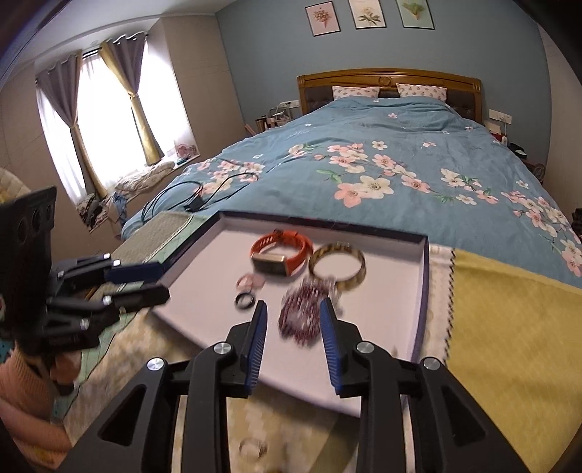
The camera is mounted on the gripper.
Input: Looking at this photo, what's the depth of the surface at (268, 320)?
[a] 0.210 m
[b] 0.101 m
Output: [a]
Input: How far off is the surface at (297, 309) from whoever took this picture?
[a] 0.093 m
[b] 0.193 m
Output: [b]
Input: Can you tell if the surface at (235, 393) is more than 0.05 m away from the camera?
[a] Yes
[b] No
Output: [a]
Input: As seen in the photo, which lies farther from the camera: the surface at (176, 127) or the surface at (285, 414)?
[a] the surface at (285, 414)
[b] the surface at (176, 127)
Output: [b]
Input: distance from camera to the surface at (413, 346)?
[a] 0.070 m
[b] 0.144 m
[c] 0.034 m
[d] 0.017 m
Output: [b]
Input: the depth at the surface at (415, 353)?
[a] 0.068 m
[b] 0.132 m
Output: [b]
